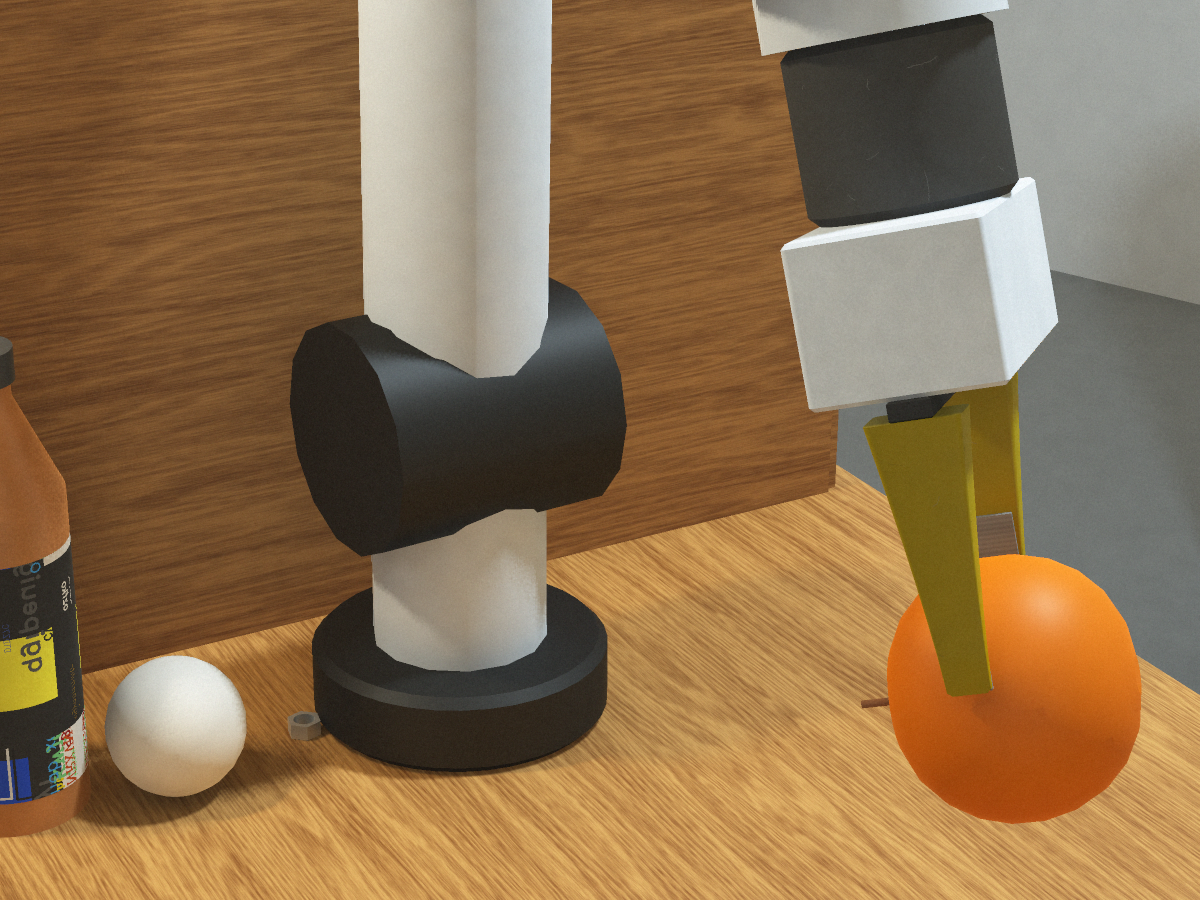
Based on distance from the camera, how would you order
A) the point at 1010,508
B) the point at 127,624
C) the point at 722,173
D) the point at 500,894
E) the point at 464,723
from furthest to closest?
the point at 722,173 → the point at 127,624 → the point at 464,723 → the point at 500,894 → the point at 1010,508

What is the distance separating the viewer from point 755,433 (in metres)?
1.276

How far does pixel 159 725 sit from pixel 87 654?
0.454 ft

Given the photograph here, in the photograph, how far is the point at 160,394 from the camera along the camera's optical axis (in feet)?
3.596

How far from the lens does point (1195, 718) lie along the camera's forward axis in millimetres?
1094

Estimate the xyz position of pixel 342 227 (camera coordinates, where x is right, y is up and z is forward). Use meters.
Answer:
(-0.114, 0.098, 1.114)

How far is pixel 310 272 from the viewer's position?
43.84 inches

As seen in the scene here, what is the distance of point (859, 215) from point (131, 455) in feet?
1.512

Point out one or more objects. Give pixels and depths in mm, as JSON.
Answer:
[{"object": "nut", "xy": [304, 725], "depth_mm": 1068}]

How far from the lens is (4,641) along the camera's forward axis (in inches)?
38.00

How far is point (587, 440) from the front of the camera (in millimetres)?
1030

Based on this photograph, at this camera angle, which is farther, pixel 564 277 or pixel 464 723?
pixel 564 277

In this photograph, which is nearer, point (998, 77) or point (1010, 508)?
point (998, 77)

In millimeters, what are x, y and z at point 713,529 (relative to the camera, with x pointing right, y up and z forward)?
(57, -40, 1271)

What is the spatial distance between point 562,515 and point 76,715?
0.306 metres

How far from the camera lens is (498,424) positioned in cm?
100.5

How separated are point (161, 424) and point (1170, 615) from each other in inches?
74.67

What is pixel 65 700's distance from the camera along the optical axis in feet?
3.256
